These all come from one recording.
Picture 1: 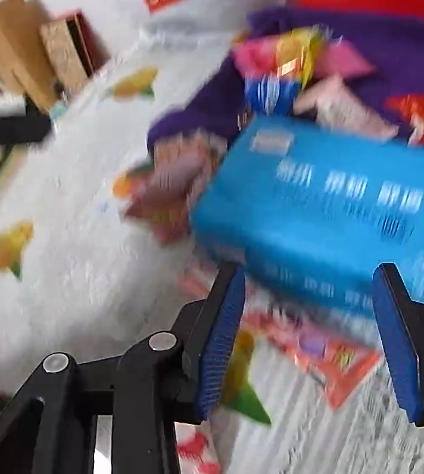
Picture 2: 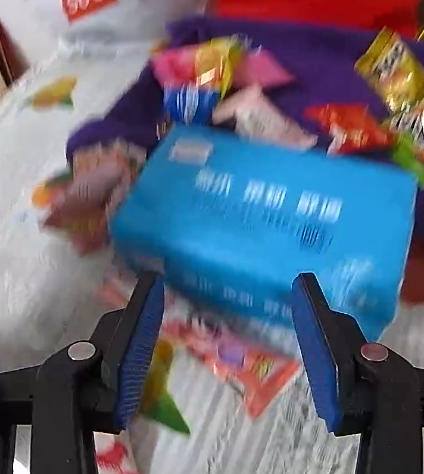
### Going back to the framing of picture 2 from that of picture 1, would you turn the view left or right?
Right.

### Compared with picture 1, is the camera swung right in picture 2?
Yes.

